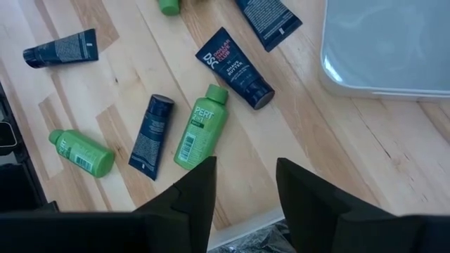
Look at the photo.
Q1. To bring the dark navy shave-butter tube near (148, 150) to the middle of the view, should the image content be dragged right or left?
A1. Right

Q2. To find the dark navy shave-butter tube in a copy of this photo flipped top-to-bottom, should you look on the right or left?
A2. Left

